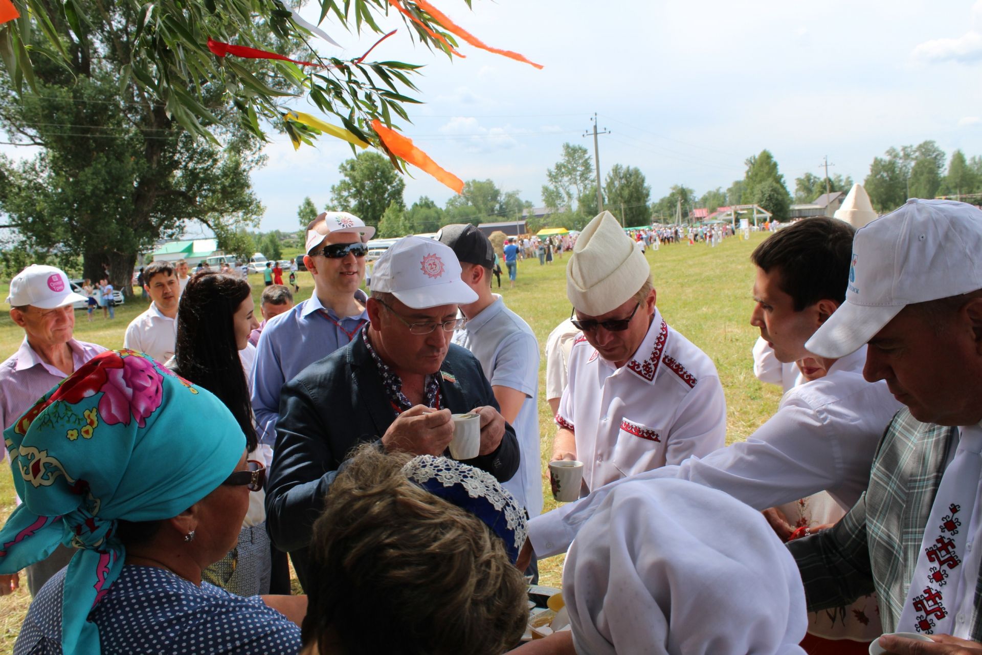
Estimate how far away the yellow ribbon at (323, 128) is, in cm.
270.9
